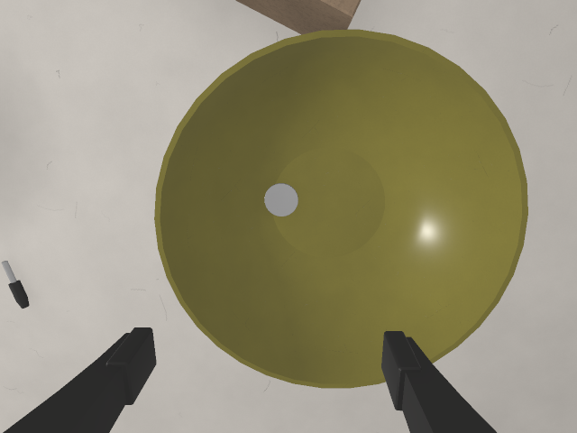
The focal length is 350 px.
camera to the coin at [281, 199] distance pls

about 24.7 cm

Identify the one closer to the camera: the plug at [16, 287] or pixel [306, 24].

pixel [306, 24]

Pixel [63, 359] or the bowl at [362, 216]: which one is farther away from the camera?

pixel [63, 359]

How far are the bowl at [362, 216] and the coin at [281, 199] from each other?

about 5.9 cm

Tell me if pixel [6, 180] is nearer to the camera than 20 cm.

nope

